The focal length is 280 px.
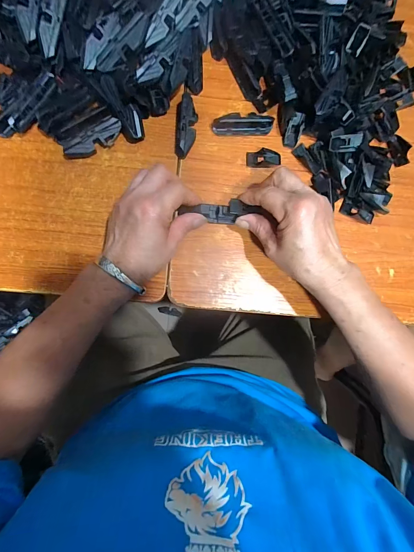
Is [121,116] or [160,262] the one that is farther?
[121,116]

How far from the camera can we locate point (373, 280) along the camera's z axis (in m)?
0.352

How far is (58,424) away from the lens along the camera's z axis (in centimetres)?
38.8

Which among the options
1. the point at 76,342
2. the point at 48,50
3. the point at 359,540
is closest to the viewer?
the point at 359,540

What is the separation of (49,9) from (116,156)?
0.160 m

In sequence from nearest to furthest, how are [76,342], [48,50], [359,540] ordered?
[359,540], [76,342], [48,50]

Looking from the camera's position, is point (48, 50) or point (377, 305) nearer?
point (377, 305)

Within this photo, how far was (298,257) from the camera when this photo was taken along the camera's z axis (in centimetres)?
26.8

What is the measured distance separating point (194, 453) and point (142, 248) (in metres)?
0.185

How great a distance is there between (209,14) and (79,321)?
38.4 cm

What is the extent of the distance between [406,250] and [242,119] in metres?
0.266

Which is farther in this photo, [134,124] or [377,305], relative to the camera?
[134,124]

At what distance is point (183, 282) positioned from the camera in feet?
1.091

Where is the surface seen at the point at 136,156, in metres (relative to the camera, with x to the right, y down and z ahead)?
(-0.086, -0.146, 0.344)

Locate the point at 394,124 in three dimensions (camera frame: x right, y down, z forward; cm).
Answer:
(24.2, -19.6, 36.5)

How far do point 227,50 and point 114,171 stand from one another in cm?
20.4

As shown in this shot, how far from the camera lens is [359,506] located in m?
0.194

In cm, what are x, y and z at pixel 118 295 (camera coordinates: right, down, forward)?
(-8.7, 1.9, 27.8)

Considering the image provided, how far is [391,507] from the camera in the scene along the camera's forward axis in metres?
0.206

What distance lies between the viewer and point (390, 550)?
172mm

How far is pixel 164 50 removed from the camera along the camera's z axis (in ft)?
1.026

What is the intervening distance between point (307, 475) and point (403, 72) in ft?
1.578

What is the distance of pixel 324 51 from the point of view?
0.345 meters
